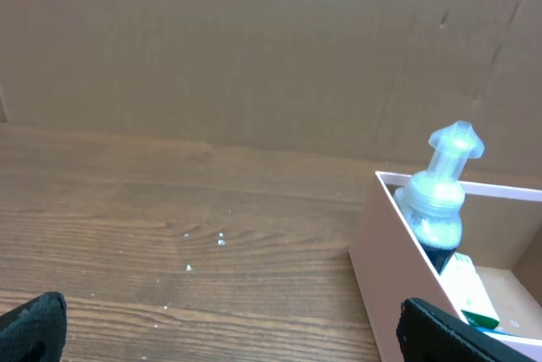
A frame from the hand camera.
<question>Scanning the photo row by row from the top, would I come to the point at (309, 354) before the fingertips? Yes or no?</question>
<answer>No.</answer>
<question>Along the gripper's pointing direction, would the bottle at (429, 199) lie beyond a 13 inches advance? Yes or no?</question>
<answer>no</answer>
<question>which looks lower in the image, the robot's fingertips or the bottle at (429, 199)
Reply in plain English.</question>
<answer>The robot's fingertips are lower in the image.</answer>
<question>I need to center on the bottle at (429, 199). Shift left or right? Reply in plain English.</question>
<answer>To grasp the bottle at (429, 199), the jaws have to slide right.</answer>
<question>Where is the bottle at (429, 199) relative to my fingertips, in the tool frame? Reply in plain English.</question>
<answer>In the end effector's own frame, reaching the bottle at (429, 199) takes a move of 5.8 inches to the right, 1.9 inches down and 6.2 inches forward.</answer>
